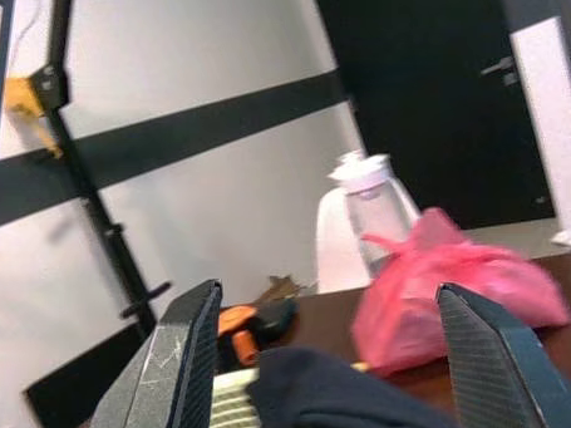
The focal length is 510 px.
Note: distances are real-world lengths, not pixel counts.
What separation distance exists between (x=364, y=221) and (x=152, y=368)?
1.882 feet

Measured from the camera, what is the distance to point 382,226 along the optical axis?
24.41 inches

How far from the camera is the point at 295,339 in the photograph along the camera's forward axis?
2.267 ft

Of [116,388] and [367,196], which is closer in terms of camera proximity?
[116,388]

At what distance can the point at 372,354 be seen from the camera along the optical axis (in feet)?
1.644

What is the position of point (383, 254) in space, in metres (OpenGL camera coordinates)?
(0.116, -0.048, -0.607)

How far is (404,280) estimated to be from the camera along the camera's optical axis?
0.500 m

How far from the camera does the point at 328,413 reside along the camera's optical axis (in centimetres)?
28.3

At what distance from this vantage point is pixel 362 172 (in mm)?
658

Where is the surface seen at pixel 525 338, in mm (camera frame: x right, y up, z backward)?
(40, -21, -84)

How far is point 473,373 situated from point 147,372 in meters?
0.058

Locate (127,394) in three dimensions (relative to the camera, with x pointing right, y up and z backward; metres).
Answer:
(-0.023, -0.027, -0.074)

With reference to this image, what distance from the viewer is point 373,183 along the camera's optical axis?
644mm

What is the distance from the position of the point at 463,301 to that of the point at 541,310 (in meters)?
0.427

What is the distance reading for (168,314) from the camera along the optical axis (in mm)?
90

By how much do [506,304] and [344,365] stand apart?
0.705ft

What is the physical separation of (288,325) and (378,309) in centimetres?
25.0

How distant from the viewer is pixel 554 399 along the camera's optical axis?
0.072 m

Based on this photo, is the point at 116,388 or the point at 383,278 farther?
the point at 383,278

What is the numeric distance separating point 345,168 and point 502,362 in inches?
23.79
